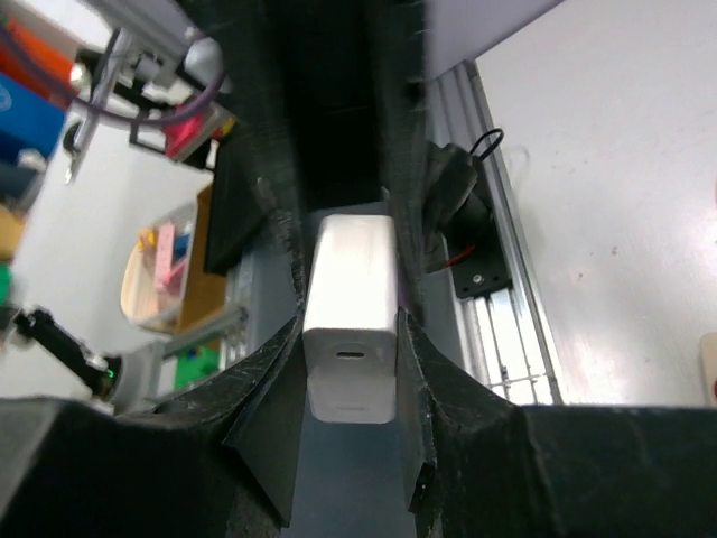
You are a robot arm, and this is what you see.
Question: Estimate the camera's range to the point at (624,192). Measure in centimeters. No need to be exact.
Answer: I'd say 47 cm.

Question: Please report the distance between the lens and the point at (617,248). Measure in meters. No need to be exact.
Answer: Its depth is about 0.45 m.

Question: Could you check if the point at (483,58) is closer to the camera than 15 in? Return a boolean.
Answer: false

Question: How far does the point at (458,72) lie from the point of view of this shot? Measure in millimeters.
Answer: Roughly 696 mm from the viewpoint.

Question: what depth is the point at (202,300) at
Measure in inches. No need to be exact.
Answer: About 45 in.

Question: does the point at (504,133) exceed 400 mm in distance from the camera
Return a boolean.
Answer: true

